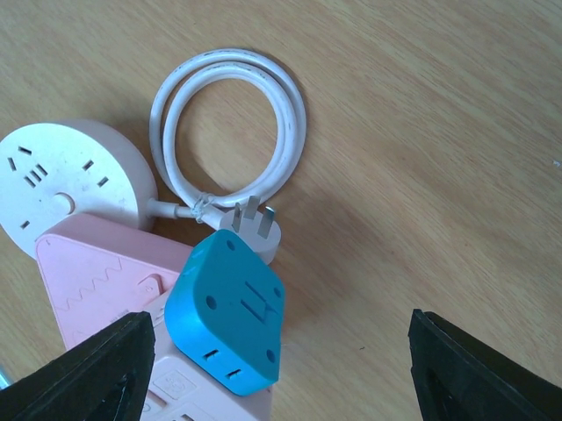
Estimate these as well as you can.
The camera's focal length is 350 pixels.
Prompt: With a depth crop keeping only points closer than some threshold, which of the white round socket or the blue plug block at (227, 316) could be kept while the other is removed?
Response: the blue plug block

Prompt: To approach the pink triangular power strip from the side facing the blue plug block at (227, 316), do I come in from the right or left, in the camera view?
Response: right

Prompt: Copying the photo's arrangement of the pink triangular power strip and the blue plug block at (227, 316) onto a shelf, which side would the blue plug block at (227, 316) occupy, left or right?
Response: right

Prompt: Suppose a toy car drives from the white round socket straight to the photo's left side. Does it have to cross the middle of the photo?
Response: no

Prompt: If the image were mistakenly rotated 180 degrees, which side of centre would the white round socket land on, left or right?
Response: right

